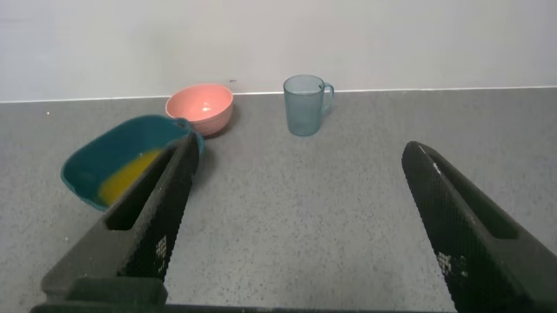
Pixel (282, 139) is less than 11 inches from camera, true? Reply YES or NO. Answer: NO
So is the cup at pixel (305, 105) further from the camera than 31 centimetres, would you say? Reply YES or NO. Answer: YES
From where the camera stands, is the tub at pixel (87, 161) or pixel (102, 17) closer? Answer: the tub at pixel (87, 161)
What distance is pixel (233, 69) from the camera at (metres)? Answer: about 0.732 metres
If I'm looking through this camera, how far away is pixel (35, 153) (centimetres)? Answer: about 64.9 centimetres
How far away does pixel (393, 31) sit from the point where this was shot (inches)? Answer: about 25.6 inches
